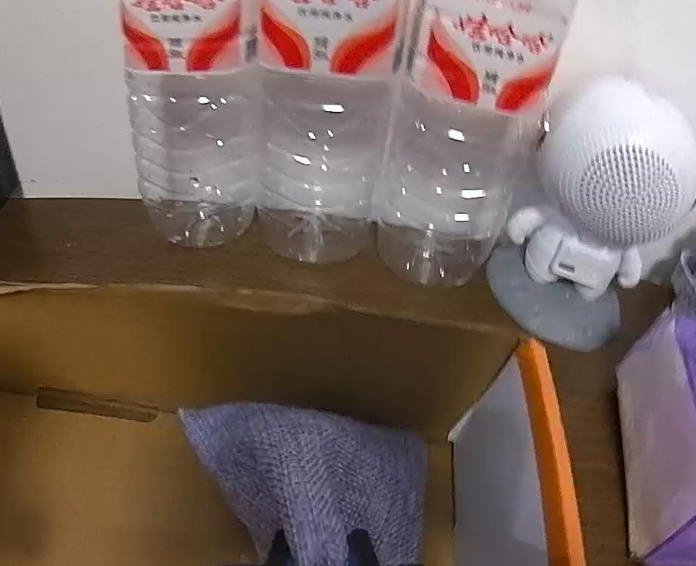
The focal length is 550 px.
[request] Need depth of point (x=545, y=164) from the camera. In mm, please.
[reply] The camera is 235 mm from point (x=545, y=164).
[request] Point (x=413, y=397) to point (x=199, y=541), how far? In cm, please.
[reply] Somewhere around 9.3 cm.
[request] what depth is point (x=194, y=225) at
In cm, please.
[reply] Around 28.8 cm.
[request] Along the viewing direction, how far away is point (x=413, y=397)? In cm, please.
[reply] 19.7 cm or so.
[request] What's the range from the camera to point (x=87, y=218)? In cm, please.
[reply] 30.7 cm.
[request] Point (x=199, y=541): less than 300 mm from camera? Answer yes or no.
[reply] yes
